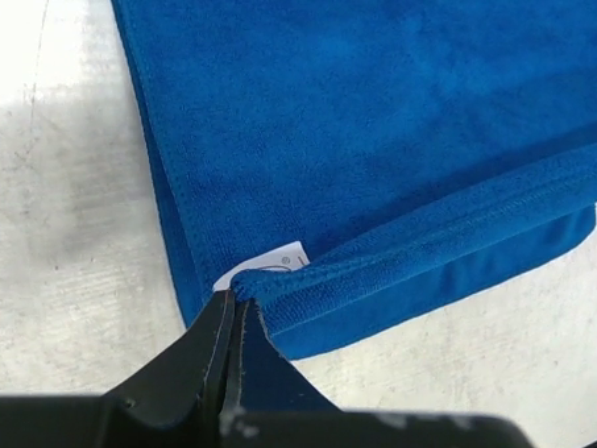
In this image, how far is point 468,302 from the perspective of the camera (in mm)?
335

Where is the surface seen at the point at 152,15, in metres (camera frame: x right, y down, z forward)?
(-0.059, -0.084, 0.208)

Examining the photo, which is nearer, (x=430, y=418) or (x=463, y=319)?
(x=430, y=418)

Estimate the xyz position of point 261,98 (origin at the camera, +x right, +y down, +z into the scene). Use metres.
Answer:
(-0.017, -0.056, 0.232)

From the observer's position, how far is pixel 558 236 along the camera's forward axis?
1.135ft

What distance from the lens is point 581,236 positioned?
1.205 ft

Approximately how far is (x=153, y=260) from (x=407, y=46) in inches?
6.36

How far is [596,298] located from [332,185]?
264mm

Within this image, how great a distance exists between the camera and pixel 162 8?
209 mm

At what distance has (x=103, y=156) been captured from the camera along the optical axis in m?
0.211

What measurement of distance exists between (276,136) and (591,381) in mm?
345

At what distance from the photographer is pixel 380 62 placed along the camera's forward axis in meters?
0.258

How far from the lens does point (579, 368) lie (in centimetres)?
41.0

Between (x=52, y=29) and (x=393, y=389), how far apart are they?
26.6 centimetres

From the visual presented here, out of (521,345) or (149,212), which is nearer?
(149,212)

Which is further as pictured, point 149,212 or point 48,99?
point 149,212

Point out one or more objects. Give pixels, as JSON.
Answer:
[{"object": "white label", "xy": [274, 261]}]

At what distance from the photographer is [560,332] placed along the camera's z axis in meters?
0.388
